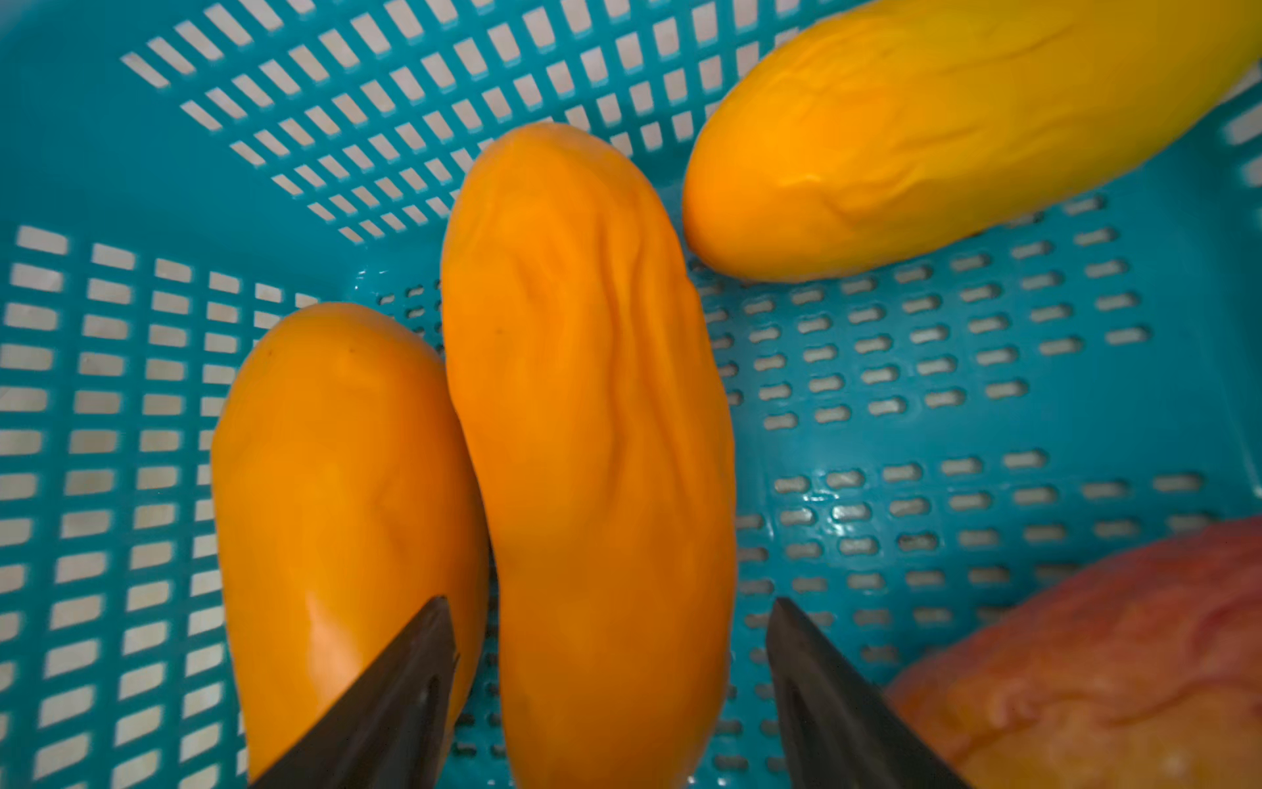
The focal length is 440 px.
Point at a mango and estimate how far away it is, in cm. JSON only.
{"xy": [589, 401], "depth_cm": 8.2}
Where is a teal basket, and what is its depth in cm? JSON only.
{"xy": [996, 412], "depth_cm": 12.2}
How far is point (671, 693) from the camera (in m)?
0.078
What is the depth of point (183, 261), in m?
0.143
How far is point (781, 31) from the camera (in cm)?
11.9
